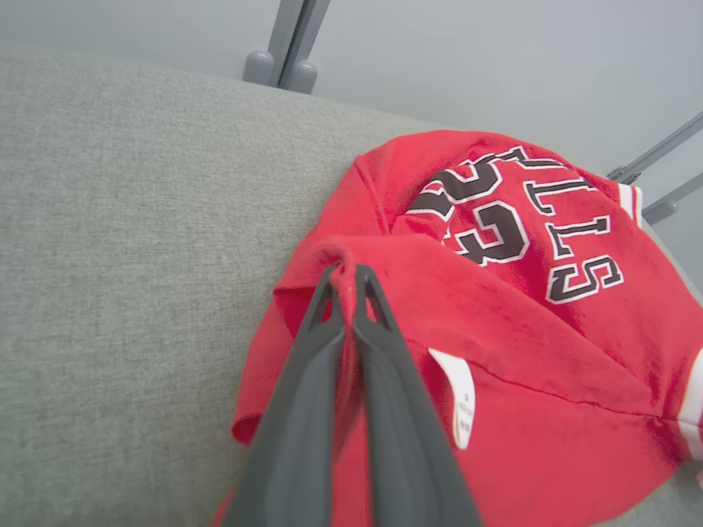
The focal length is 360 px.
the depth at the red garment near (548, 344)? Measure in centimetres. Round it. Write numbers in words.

Nineteen centimetres.

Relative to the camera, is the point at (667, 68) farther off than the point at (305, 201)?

Yes.

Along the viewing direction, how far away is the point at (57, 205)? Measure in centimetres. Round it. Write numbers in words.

Fifteen centimetres.

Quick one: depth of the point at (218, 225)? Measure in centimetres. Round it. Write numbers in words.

Seventeen centimetres.

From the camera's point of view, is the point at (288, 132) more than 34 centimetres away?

No.

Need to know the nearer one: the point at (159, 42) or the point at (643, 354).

The point at (643, 354).

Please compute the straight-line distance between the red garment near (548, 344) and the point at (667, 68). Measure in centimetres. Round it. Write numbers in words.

Eighty-eight centimetres.

